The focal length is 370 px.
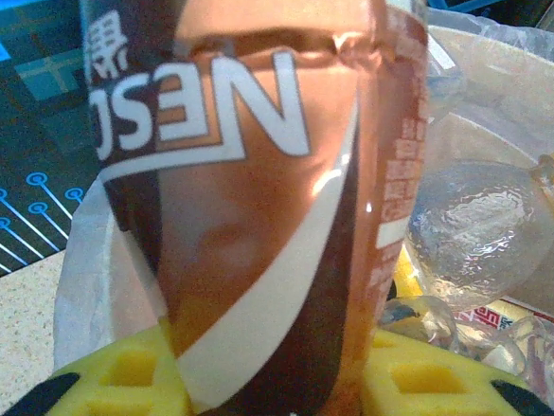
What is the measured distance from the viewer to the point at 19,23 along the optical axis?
0.248 metres

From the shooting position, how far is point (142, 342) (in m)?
0.075

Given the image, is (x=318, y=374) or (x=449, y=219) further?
(x=449, y=219)

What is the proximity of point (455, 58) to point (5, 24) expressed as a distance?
0.292 metres

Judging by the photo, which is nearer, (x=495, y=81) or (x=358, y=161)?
(x=358, y=161)

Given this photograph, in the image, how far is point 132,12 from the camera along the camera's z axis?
4.5 cm

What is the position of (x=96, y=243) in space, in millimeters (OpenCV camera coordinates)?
(-67, 13, 137)

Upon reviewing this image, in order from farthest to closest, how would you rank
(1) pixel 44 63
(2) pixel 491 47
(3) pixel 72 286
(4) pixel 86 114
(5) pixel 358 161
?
(4) pixel 86 114, (1) pixel 44 63, (2) pixel 491 47, (3) pixel 72 286, (5) pixel 358 161

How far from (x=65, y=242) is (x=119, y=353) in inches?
17.14

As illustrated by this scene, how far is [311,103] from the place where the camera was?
4.5cm

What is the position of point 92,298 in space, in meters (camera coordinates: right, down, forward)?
(-0.063, 0.031, 0.127)

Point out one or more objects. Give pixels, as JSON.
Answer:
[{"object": "brown-labelled clear plastic bottle", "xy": [262, 212]}]

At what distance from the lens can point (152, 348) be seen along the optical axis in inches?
2.85

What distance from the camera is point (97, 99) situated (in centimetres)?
5.0

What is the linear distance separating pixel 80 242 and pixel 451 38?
0.218 m

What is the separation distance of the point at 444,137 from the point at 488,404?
0.238 m

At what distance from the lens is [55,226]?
16.30 inches

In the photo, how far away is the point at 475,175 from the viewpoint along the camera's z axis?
0.146 m
